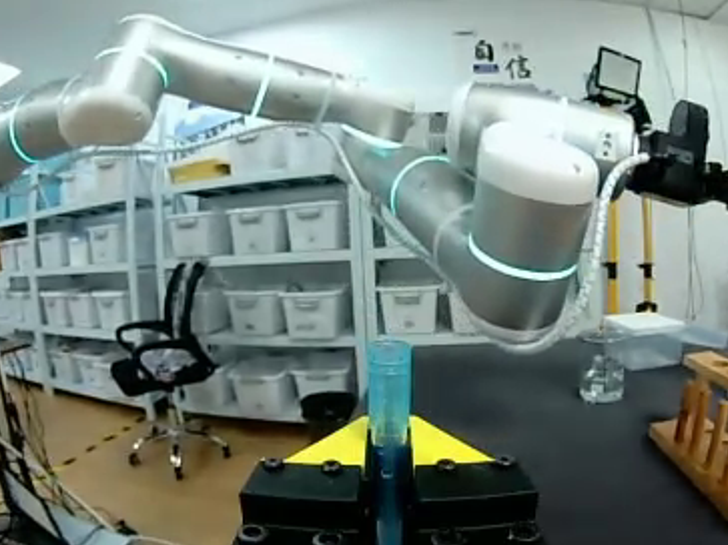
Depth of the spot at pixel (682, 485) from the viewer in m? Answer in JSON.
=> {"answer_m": 0.24}
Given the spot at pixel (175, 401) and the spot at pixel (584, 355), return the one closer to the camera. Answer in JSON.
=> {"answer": "spot at pixel (584, 355)"}
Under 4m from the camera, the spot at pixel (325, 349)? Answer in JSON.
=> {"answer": true}
